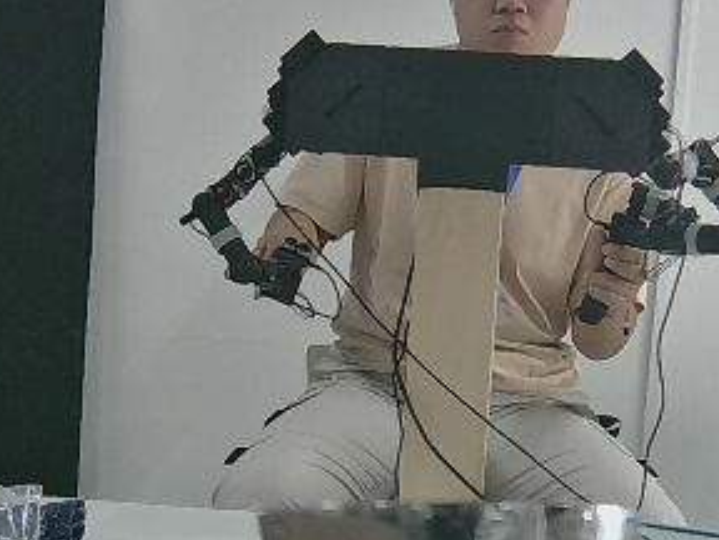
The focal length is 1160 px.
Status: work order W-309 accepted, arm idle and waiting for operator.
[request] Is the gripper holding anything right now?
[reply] I can't tell, since no gripper fingers from this camera are clearly visible at the edge of the photo.
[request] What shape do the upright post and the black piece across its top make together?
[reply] Together they make a T shape.
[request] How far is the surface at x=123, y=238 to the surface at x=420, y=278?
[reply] Around 1.40 metres, point to point.
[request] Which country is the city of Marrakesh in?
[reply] Morocco
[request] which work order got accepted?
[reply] W-309
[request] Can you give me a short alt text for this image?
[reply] A seated person in a tan shirt and pale trousers behind a wooden post, with black jointed devices at both hands.
